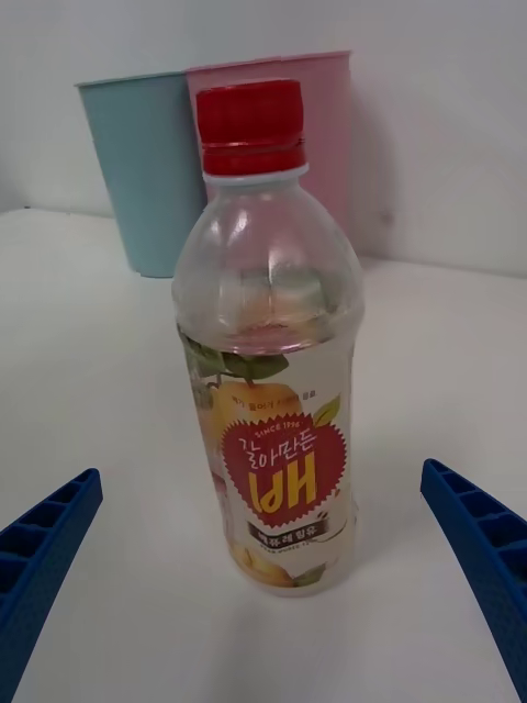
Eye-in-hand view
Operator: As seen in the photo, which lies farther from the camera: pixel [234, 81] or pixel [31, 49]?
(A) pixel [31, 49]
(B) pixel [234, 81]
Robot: (A) pixel [31, 49]
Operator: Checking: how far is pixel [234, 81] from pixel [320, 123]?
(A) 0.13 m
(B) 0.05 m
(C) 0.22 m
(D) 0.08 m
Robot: (D) 0.08 m
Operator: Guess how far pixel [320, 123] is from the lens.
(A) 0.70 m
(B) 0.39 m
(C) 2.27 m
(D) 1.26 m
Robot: (B) 0.39 m
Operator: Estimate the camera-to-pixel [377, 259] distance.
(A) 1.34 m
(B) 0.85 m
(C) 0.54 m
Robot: (C) 0.54 m
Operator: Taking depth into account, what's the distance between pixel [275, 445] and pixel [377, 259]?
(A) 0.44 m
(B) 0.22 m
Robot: (A) 0.44 m
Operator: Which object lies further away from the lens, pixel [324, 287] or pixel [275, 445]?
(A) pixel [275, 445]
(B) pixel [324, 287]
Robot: (A) pixel [275, 445]
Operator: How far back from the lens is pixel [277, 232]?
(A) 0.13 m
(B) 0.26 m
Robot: (A) 0.13 m
